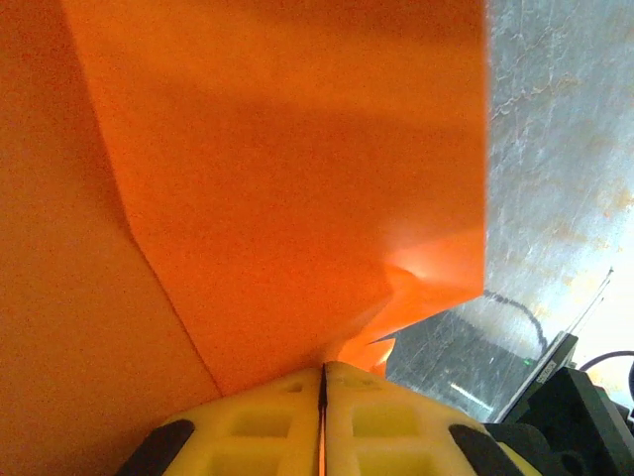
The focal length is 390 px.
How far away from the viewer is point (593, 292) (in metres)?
0.48

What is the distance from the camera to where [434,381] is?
0.521 feet

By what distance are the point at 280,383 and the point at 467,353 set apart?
129 mm

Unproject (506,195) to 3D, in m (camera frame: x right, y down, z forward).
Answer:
(0.076, -0.017, 0.152)

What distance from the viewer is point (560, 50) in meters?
0.14

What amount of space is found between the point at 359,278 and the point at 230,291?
0.03 metres

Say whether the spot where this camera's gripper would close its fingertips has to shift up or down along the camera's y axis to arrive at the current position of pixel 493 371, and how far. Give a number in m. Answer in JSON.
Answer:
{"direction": "down", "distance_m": 0.043}

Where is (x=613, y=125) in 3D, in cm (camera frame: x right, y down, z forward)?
(20.0, -7.5, 25.5)

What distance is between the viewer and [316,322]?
85 millimetres

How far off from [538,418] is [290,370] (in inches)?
4.49

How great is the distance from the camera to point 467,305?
15.9cm

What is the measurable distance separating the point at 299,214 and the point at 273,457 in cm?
4.0

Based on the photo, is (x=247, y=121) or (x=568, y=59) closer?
(x=247, y=121)

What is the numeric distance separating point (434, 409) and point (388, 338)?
49 mm

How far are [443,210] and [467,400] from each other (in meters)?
0.14

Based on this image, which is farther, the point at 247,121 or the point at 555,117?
the point at 555,117

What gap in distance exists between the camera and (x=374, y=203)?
88mm

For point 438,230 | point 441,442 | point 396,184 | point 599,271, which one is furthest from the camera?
point 599,271

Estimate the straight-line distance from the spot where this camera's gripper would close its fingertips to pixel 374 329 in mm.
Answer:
22

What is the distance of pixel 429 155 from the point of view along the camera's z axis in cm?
9.8

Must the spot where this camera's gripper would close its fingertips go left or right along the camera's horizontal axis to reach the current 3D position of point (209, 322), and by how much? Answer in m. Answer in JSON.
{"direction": "left", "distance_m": 0.019}

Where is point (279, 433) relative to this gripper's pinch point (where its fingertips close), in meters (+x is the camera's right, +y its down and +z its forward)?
(-0.007, -0.001, -0.026)

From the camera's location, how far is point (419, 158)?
0.312 ft

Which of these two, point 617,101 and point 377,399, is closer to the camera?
point 377,399

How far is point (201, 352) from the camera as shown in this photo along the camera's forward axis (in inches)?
2.65

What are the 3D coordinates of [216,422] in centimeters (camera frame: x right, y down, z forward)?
(-1.6, 3.1, 6.5)

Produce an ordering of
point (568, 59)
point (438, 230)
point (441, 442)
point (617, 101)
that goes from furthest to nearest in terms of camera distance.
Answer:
1. point (617, 101)
2. point (568, 59)
3. point (438, 230)
4. point (441, 442)
